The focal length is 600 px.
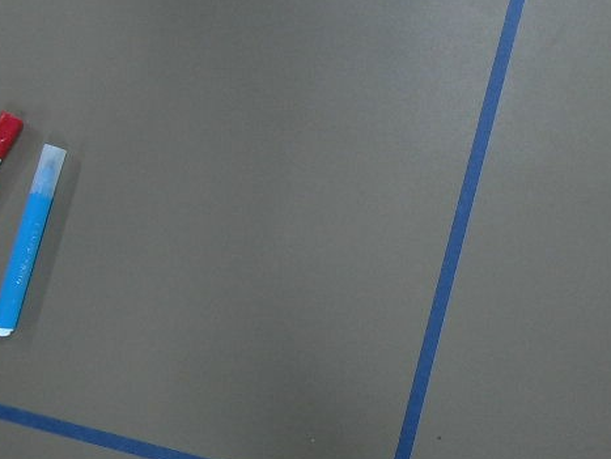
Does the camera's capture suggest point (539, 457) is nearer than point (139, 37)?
Yes

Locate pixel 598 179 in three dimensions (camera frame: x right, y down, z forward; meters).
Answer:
(0.203, -0.034, 0.415)

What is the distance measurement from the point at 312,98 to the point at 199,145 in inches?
3.36

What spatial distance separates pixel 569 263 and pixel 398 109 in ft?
0.521

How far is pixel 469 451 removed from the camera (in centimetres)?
40.3

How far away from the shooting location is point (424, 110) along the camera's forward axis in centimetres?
42.2

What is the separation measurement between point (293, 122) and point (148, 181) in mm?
109

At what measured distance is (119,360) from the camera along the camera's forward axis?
414 mm

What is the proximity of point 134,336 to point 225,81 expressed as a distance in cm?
18.8

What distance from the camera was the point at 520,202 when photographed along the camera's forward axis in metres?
0.415

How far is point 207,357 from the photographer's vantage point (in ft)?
1.353

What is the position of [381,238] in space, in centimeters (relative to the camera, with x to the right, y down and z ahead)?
(5.2, 0.6, 41.5)

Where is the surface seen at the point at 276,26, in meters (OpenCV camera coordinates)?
(-0.020, -0.144, 0.429)

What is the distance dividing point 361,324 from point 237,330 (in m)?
0.085

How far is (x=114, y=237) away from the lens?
0.421 meters

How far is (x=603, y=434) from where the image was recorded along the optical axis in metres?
0.401

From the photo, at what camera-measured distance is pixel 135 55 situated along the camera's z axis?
16.93 inches

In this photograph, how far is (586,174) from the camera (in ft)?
1.362

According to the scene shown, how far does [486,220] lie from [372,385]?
13.7 centimetres
